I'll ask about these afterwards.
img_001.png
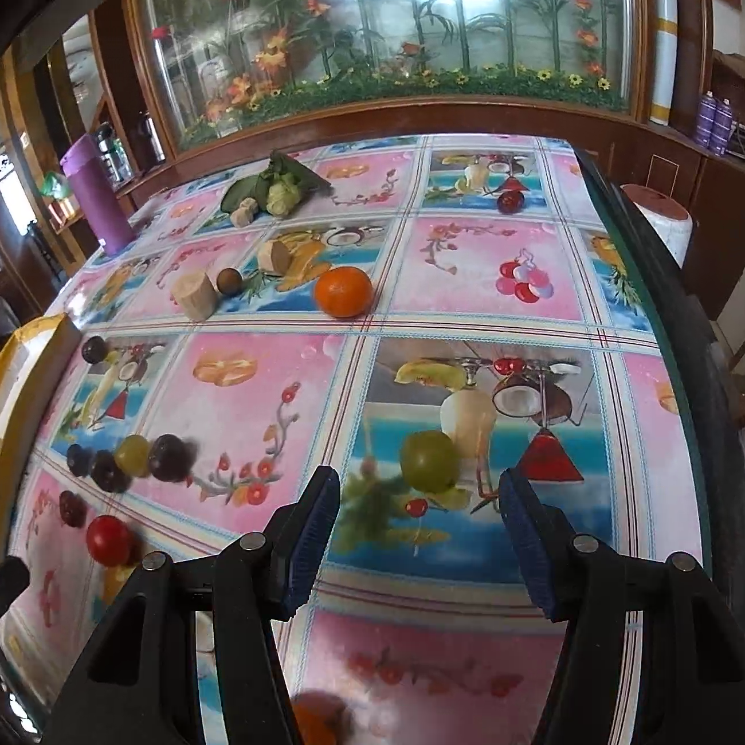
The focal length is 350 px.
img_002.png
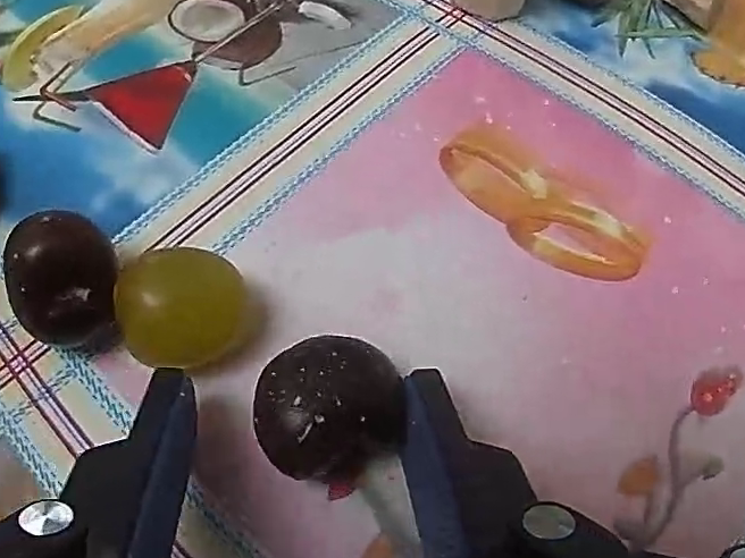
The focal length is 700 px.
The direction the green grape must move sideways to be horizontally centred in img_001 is right.
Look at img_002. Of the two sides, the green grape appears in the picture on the left.
